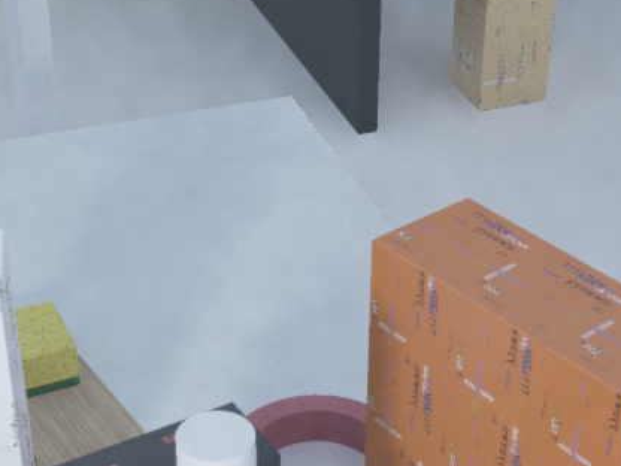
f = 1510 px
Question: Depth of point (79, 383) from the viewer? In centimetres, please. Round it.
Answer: around 97 centimeters

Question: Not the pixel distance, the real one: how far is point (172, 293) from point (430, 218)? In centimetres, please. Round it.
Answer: around 35 centimeters

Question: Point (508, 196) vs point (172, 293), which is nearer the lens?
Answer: point (172, 293)

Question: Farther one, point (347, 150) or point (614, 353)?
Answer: point (347, 150)

